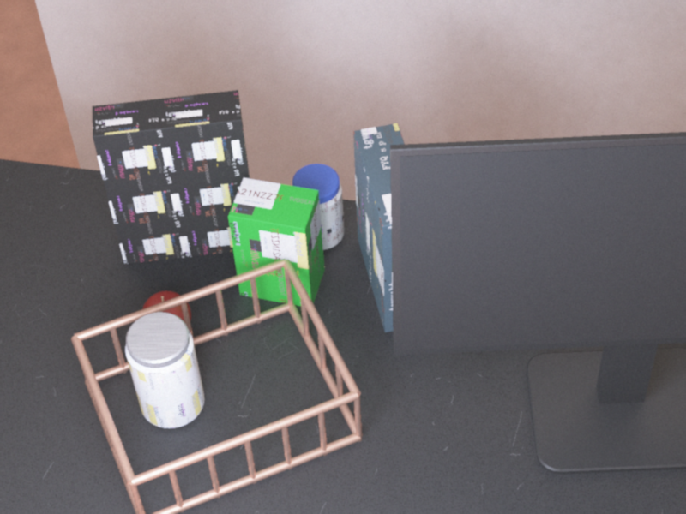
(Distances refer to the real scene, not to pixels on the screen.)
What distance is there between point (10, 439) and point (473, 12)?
0.922m

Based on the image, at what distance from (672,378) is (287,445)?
1.587 ft

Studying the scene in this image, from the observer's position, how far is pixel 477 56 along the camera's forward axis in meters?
2.185

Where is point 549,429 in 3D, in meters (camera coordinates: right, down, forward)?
(0.248, 0.208, 1.709)

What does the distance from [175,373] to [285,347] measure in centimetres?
20.1

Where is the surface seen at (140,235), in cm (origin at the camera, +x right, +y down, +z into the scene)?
(-26.5, -2.9, 186.2)

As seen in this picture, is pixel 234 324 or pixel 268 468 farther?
pixel 234 324

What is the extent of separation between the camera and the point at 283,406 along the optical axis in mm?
1755

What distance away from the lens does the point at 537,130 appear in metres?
2.287

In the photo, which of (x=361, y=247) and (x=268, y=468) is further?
(x=361, y=247)

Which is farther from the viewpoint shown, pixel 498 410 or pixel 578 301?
pixel 498 410

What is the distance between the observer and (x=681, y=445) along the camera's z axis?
1.689 meters

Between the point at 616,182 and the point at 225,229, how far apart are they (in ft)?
2.093

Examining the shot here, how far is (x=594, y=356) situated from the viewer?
5.815 ft

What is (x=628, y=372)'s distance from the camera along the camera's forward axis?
1.677m

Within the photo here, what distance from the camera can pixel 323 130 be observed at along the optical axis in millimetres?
2380

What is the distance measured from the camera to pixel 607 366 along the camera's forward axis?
5.465 feet

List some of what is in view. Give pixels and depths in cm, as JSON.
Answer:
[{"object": "jar", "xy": [165, 369], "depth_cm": 164.3}]
